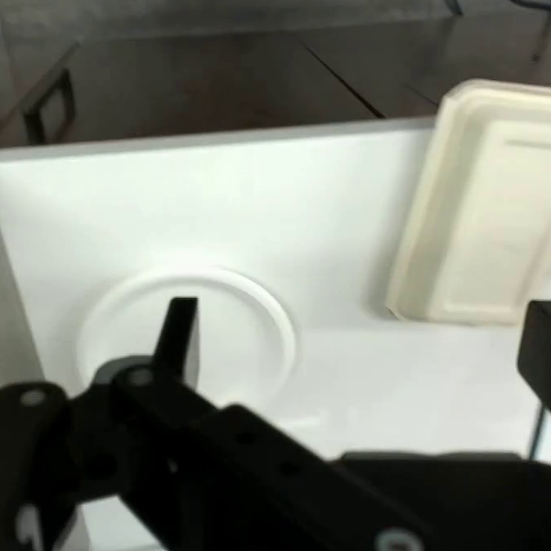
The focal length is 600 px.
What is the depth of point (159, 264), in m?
0.582
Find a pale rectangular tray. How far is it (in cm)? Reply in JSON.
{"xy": [508, 224], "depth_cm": 51.5}
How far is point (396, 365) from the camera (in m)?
0.673
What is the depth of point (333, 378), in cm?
67.5
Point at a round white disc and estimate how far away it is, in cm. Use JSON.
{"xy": [242, 339], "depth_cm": 63.5}
